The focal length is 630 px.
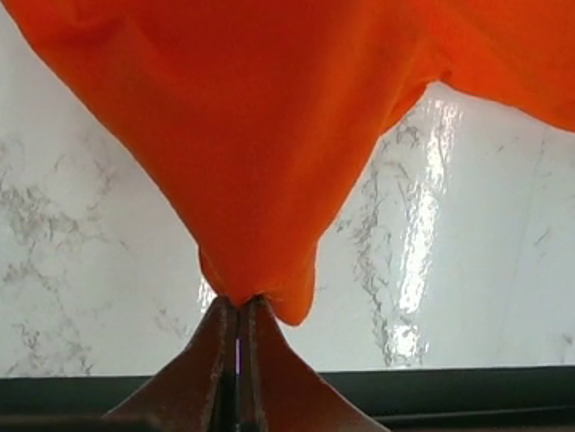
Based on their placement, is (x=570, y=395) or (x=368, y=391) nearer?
(x=368, y=391)

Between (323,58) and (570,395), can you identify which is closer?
(323,58)

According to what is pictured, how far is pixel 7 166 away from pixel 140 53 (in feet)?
0.244

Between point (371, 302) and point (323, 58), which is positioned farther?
point (371, 302)

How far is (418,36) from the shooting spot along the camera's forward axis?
278 mm

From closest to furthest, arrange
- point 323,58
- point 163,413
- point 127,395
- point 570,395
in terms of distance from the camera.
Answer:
point 163,413 < point 323,58 < point 127,395 < point 570,395

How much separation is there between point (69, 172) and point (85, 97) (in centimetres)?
3.5

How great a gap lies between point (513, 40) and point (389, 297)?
5.57 inches

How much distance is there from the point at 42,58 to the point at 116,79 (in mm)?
32

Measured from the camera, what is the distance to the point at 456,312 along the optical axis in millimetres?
354

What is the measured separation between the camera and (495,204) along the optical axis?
1.138 feet

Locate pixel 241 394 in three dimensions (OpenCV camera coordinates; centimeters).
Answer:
(-0.7, 2.6, 9.0)

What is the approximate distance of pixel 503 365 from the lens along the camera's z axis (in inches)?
14.76

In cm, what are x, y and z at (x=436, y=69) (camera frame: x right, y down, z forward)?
(6.9, -6.9, 30.3)

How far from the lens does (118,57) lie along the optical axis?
0.790 ft

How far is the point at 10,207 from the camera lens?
0.258 meters

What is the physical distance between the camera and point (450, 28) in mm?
296

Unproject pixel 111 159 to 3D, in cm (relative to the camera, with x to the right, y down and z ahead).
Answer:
(-7.6, -2.4, 26.9)

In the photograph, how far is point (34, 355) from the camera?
27.5cm

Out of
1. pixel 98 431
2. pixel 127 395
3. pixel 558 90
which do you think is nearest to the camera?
pixel 98 431

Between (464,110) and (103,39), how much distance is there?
0.599ft

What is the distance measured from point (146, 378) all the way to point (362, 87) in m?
0.168

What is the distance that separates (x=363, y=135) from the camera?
0.788ft
